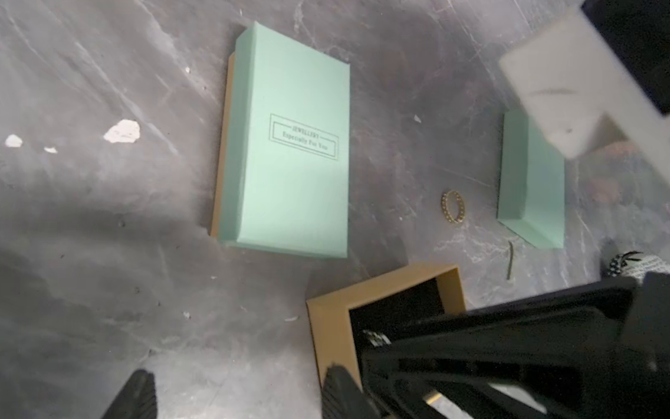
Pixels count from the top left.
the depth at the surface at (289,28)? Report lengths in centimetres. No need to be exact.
The surface at (289,28) sits about 19 cm away.
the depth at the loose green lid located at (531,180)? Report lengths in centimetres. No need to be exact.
The loose green lid located at (531,180) sits about 30 cm away.
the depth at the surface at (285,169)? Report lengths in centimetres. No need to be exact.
The surface at (285,169) sits about 15 cm away.
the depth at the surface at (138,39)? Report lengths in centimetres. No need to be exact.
The surface at (138,39) sits about 14 cm away.
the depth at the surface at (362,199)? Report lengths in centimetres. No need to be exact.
The surface at (362,199) sits about 21 cm away.
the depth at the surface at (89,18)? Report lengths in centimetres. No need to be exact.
The surface at (89,18) sits about 13 cm away.
